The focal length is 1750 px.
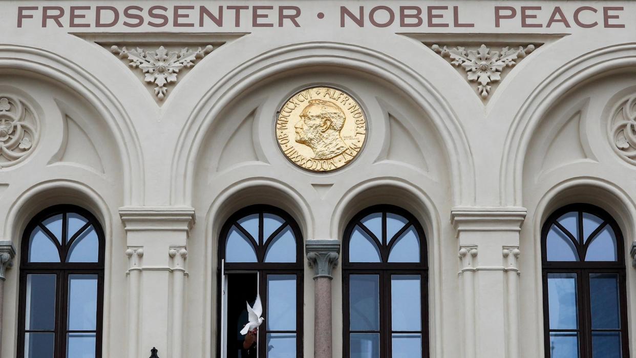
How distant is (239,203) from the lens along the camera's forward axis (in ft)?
90.5

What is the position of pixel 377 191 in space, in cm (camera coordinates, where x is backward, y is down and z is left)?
(-2734, 20, -93)

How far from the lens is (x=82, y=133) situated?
27.6 m

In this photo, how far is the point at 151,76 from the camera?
27281 mm

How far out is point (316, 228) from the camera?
2697 cm

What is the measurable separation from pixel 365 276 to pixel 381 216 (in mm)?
1055

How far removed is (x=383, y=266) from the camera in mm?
27312

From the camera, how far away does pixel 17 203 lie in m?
27.1

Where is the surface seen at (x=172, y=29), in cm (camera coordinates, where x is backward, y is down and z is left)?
(-2741, -234, 228)

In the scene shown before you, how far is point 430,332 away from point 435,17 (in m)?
4.94

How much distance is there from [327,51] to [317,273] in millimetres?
3474

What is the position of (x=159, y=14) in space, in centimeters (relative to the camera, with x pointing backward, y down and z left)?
(-2755, -258, 250)

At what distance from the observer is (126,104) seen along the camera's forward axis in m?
27.1

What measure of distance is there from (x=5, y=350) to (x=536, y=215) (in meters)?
8.41

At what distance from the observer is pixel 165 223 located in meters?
26.5

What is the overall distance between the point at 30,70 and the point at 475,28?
22.9 feet

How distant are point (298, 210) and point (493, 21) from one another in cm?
426

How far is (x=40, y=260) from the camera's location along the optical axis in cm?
2744
